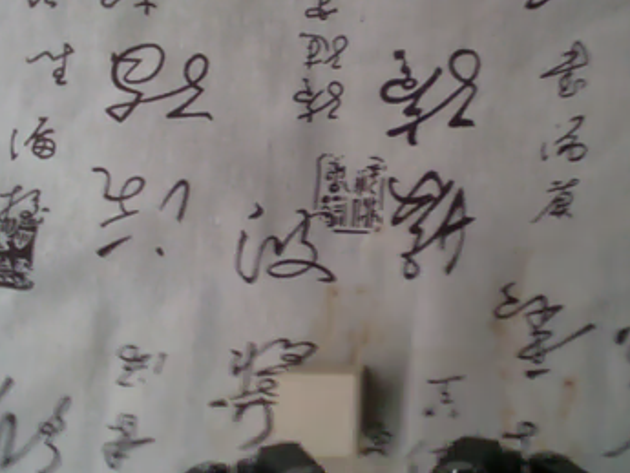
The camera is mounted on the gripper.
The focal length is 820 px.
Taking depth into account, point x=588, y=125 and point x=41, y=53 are 0.218 m apart.
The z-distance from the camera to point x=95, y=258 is 0.336 m.
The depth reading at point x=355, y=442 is 0.328 m.
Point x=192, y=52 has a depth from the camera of 0.332 m.
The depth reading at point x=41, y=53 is 0.337 m.
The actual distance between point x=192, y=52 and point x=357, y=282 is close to 0.112 m.
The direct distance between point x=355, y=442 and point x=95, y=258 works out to 0.126 m.
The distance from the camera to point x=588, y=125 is 0.318 m.
